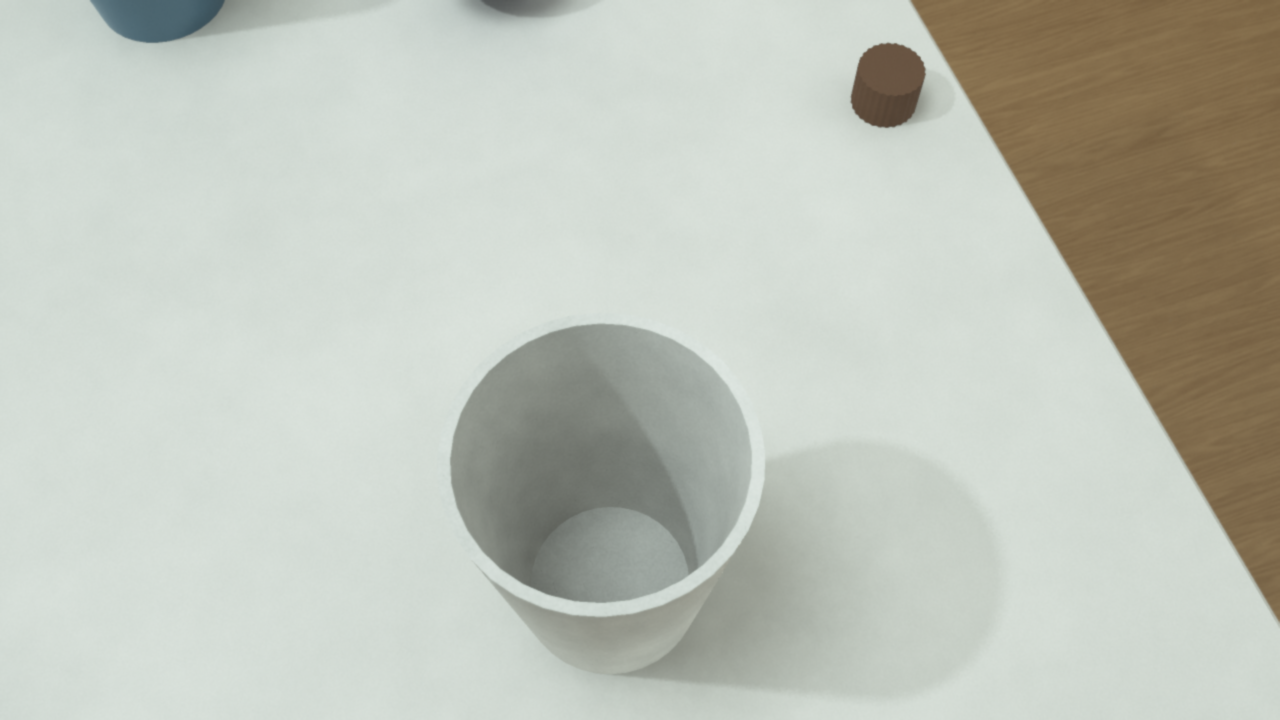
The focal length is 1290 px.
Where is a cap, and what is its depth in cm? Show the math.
Pixel: (887, 85)
Opposite edges: (875, 125), (898, 44)
Apparent size = sqrt((898 - 875)^2 + (125 - 44)^2) = 84 px
Real size: about 2.9 cm
Distance = focal length * real size / apparent size = 1290 * 2.9 / 84 = 44.5 cm
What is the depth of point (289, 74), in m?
0.473
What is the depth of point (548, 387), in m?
0.329
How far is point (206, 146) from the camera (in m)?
0.458
